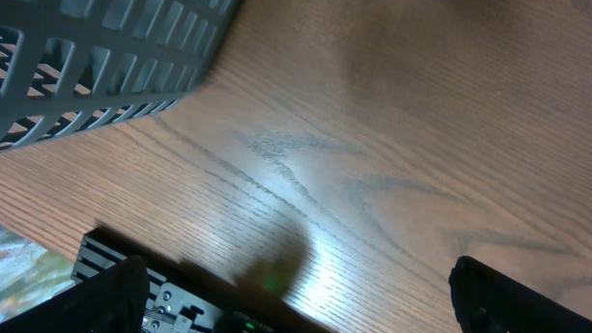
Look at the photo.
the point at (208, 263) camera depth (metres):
0.34
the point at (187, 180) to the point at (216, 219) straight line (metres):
0.05
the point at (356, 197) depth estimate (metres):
0.31
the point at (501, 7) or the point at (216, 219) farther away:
point at (216, 219)
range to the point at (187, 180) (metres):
0.33
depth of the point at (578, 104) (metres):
0.27
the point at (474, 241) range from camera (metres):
0.30
